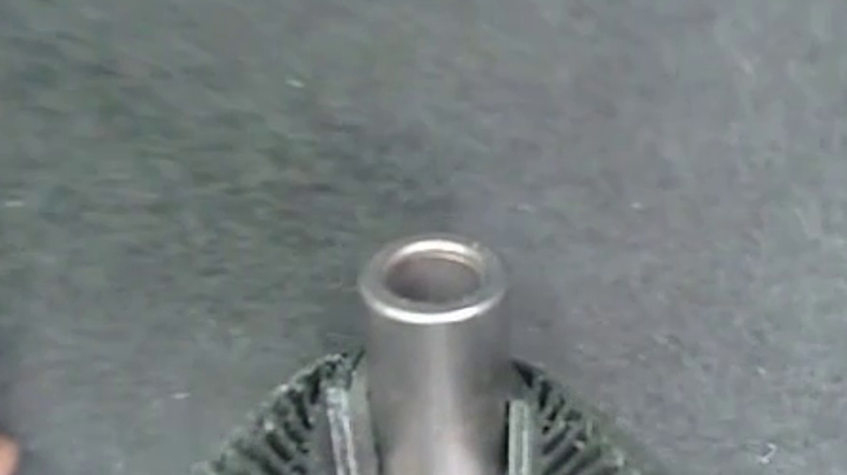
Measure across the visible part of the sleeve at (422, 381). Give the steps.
True size ~ 1.9 cm
Endpoints: (369, 387), (513, 372)
Apparent size = sqrt((513 - 369)**2 + (387 - 372)**2) = 145 px
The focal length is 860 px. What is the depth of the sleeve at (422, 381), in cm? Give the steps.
Distance from the camera = focal length * true size / apparent size = 860 * 1.9 / 145 = 11.3 cm
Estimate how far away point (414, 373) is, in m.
0.107
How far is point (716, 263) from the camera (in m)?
0.132
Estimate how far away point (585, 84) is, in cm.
12.1
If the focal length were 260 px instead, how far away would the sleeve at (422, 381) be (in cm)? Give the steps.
Distance from the camera = focal length * true size / apparent size = 260 * 1.9 / 145 = 3.4 cm
